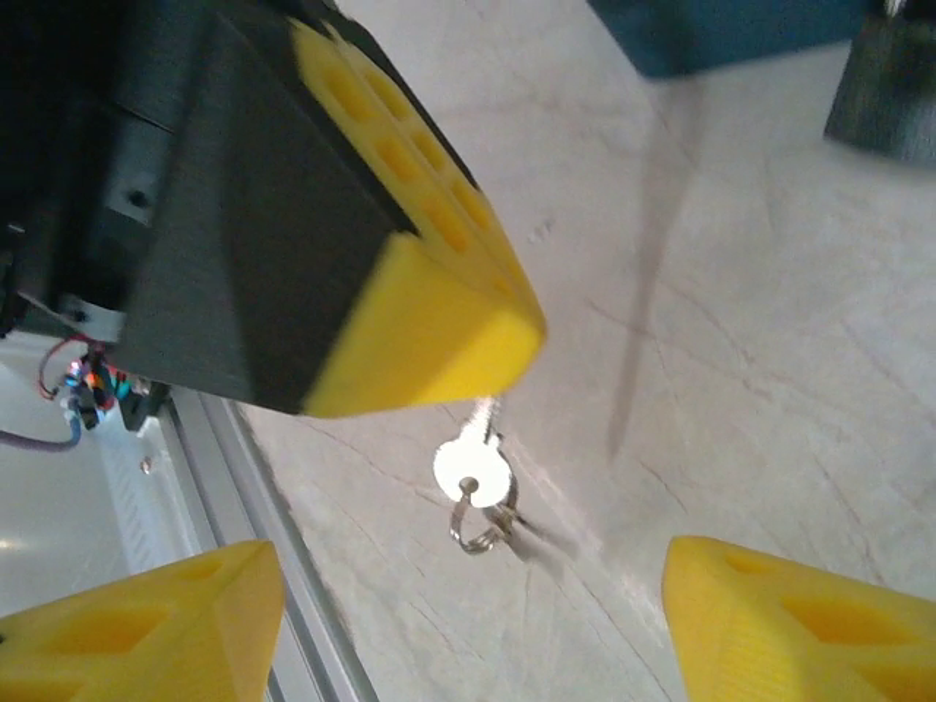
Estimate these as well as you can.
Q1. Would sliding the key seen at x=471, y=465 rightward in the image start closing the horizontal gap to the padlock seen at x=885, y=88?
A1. Yes.

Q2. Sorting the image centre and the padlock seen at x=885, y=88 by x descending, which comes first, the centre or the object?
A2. The object.

